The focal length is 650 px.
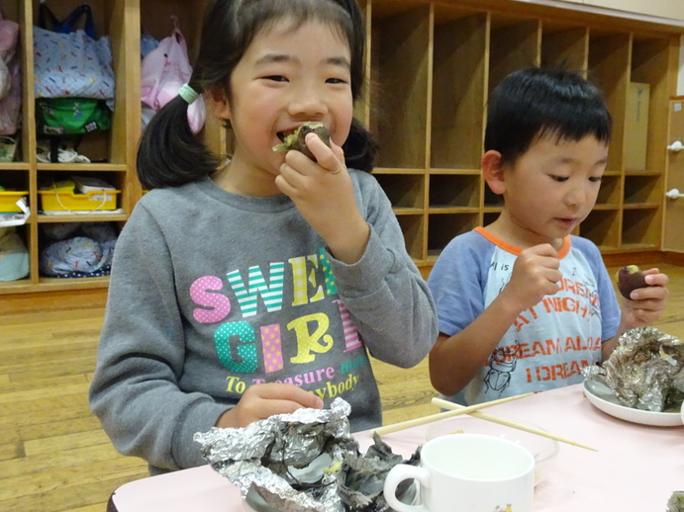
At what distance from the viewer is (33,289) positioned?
269 cm

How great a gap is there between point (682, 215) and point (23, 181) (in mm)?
3808

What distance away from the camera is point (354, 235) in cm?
69

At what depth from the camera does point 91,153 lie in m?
3.20

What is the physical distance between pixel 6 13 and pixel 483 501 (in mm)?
3286

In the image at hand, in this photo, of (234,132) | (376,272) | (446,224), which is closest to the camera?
(376,272)

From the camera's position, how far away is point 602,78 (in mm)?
4246

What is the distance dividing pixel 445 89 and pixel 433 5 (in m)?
0.66

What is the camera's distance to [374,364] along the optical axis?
84.5 inches

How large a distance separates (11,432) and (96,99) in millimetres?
1680

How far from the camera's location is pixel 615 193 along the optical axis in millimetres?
4144

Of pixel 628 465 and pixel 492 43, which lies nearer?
pixel 628 465

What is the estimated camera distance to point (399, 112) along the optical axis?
3626 mm

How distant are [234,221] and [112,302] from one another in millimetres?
171

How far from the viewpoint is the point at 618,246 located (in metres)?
4.13

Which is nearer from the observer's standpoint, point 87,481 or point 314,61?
point 314,61

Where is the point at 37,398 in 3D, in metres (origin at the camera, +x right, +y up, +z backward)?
(-0.82, -0.38, -1.80)

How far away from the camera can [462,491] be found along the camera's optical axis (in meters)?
0.40

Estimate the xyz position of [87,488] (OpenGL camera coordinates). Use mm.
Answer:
(-514, -471, -1361)

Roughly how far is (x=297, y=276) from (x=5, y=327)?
202cm

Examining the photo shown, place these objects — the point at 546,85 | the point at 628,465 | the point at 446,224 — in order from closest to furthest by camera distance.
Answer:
the point at 628,465
the point at 546,85
the point at 446,224

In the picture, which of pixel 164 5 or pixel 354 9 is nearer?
pixel 354 9

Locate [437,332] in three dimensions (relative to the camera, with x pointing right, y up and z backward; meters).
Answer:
(0.12, -0.10, -0.84)
